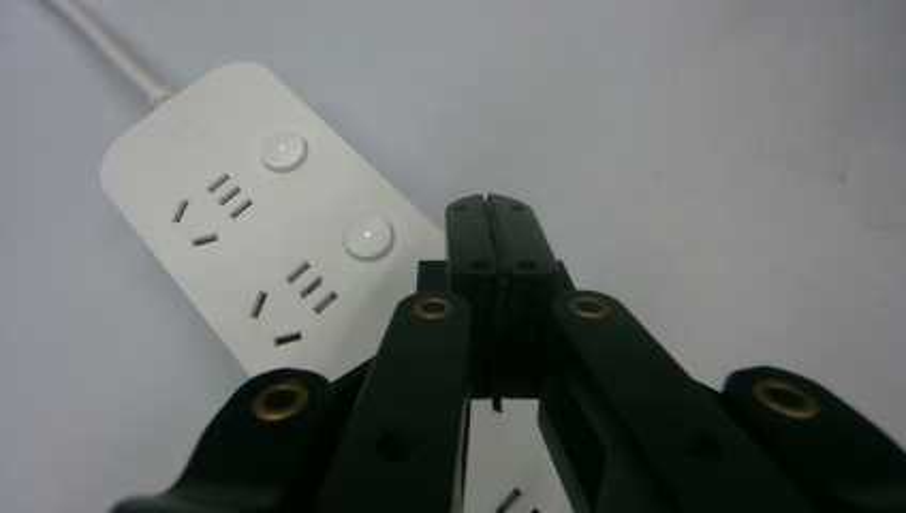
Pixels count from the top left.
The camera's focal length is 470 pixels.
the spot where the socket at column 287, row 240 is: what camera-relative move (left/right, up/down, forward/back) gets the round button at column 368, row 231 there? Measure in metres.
Left: 0.025 meters, then down: 0.002 meters, then forward: 0.001 meters.

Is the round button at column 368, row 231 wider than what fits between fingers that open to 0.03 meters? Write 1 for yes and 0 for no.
0

